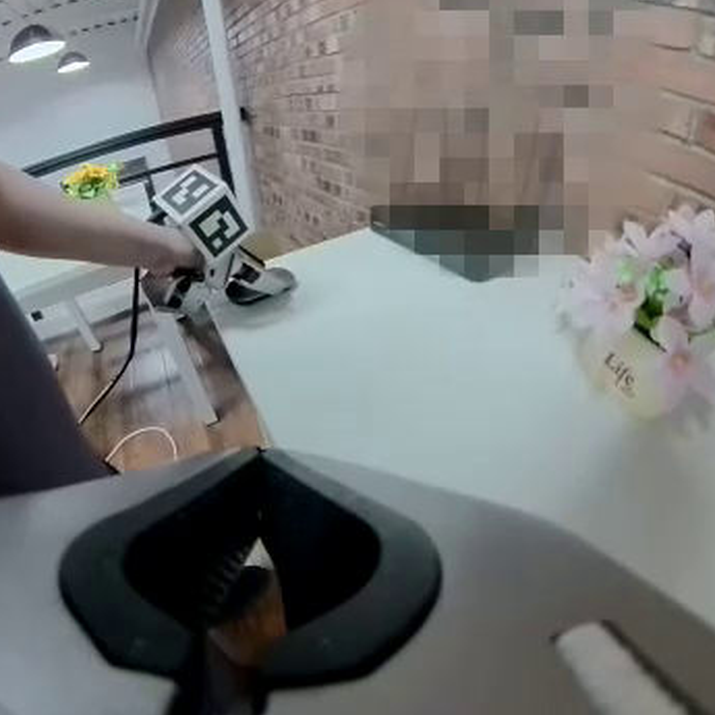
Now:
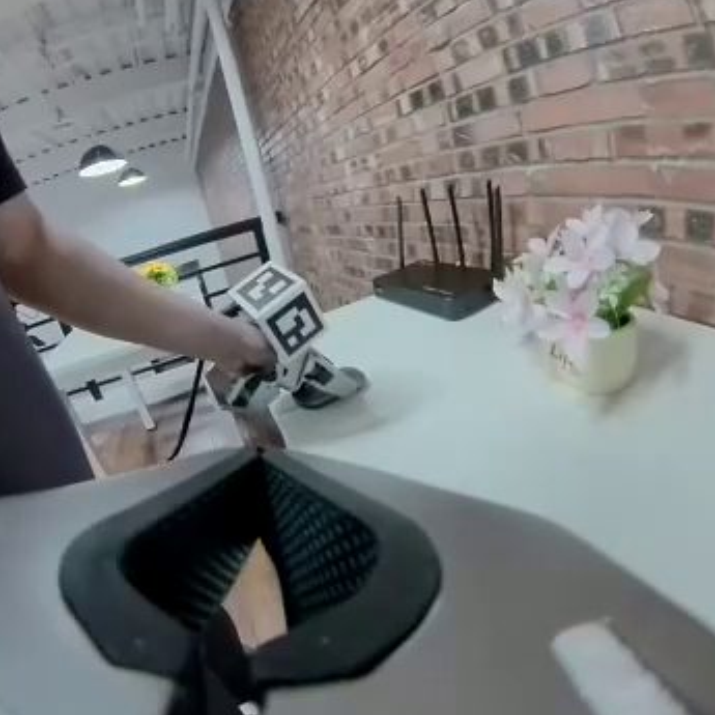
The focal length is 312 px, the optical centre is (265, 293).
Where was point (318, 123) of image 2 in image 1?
[307, 4]
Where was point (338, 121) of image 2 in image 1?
[336, 4]
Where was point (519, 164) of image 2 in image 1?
[573, 106]
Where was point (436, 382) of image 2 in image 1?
[471, 377]
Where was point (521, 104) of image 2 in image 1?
[596, 40]
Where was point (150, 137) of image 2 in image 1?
[96, 17]
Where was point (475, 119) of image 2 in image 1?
[531, 38]
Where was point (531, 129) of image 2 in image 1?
[601, 72]
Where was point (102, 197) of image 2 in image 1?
[36, 86]
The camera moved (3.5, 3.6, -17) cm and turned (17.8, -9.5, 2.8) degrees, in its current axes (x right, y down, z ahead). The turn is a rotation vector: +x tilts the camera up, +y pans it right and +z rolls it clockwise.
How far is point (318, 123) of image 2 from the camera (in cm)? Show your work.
In image 1: (307, 4)
Lens distortion: too large to triangulate
Depth by eye ≈ 120.8 cm
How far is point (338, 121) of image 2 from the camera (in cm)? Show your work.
In image 1: (336, 4)
Lens distortion: too large to triangulate
Depth by eye ≈ 106.5 cm
